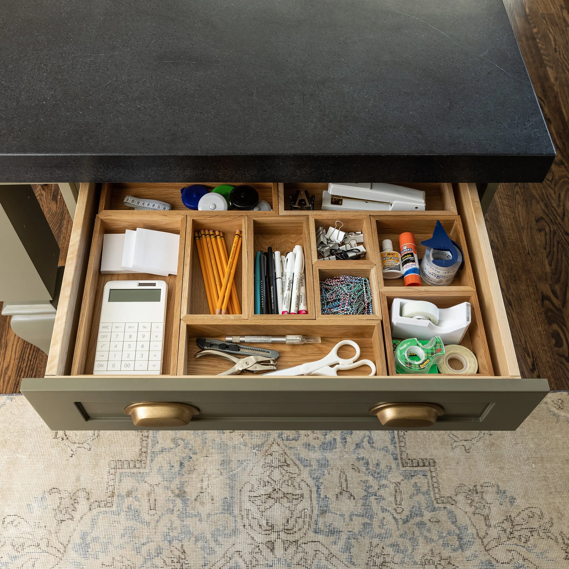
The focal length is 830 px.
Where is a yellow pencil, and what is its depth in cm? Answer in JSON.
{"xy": [228, 272], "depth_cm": 154.4}
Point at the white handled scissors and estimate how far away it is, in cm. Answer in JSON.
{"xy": [327, 363], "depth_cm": 148.2}
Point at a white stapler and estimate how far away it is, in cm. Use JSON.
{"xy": [373, 198], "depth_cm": 157.8}
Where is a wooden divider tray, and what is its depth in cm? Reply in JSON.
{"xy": [282, 240], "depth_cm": 163.2}
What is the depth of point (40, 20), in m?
1.419
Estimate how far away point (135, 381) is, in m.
1.299
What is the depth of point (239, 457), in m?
1.921
